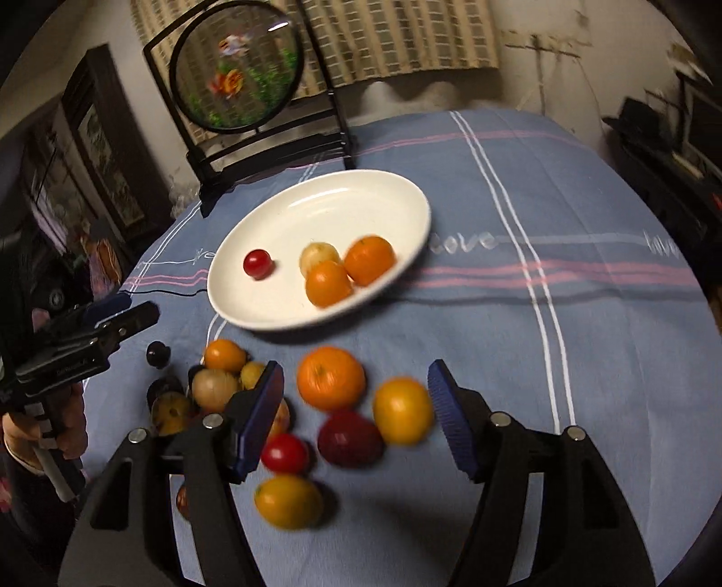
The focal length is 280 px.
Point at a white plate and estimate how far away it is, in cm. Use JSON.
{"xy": [325, 203], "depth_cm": 35.4}
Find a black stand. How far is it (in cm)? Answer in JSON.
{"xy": [235, 86], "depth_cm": 38.3}
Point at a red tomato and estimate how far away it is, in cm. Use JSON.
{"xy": [257, 264], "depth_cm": 28.2}
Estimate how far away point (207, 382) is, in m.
0.181
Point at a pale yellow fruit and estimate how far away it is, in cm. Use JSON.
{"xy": [318, 254], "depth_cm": 24.0}
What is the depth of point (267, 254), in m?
0.288
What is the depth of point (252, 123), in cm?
44.6
